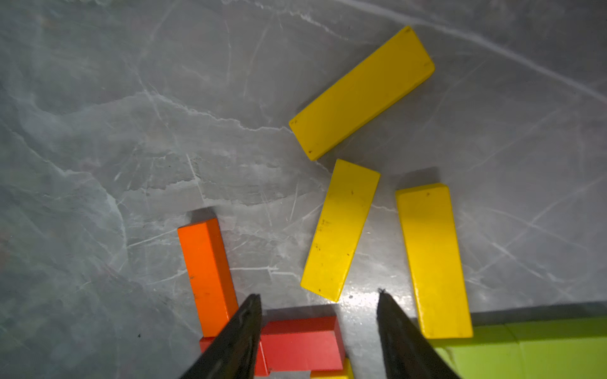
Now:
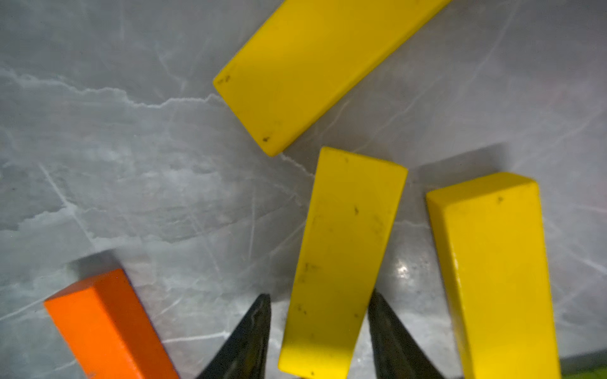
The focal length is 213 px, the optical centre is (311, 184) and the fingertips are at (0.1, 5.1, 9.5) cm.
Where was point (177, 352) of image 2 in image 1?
[237, 277]
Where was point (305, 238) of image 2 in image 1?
[323, 209]
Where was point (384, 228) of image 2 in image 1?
[366, 204]
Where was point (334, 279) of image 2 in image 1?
[337, 231]
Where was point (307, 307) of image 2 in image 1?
[321, 246]
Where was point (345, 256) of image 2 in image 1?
[344, 218]
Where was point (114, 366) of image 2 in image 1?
[205, 273]
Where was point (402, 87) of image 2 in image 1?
[384, 132]
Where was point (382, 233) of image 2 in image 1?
[365, 206]
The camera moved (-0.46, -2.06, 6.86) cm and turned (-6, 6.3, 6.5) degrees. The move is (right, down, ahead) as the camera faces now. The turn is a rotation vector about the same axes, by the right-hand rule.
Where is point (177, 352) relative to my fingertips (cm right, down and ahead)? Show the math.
Same point in image 1: (237, 277)
Lens distortion: small
Without the rotation = (237, 277) rotated by (6, -6.3, -6.5) degrees = (223, 264)
Shift in y = 264 - 352 = -88 px
Pixels from centre = 264 - 184 = 80 px
Depth = (focal length × move down - pixels from centre × move ahead) / shift = (213 × (-2.06) - 80 × 6.86) / (-88) = (-438.78 - 548.8) / (-88) = -987.58 / (-88) = 11.2 cm
Right of the camera ≈ -7.1 cm
Down from the camera ≈ 8.2 cm
Offset = (right, down, depth) - fingertips = (-7.1, 8.2, 11.2) - (0.1, 5.1, 9.5) = (-7.2, 3.1, 1.7) cm
If I closed now, would that point be between the fingertips? no
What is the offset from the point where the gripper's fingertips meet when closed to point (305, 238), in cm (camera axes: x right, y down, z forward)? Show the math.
Same point in image 1: (323, 209)
Lens distortion: small
Without the rotation = (323, 209) rotated by (6, -6.3, -6.5) degrees = (301, 186)
Shift in y = 186 - 238 = -52 px
Pixels from centre = 186 - 184 = 2 px
Depth = (focal length × move down - pixels from centre × move ahead) / shift = (213 × (-2.06) - 2 × 6.86) / (-52) = (-438.78 - 13.72) / (-52) = -452.5 / (-52) = 8.7 cm
Right of the camera = (x - centre x) × depth / focal length = (305 - 311) × 8.7 / 213 = -0.2 cm
Down from the camera = (y - centre y) × depth / focal length = (238 - 184) × 8.7 / 213 = 2.2 cm
Offset = (right, down, depth) - fingertips = (-0.2, 2.2, 8.7) - (0.1, 5.1, 9.5) = (-0.3, -2.9, -0.8) cm
If I closed now, would that point be between the fingertips? no
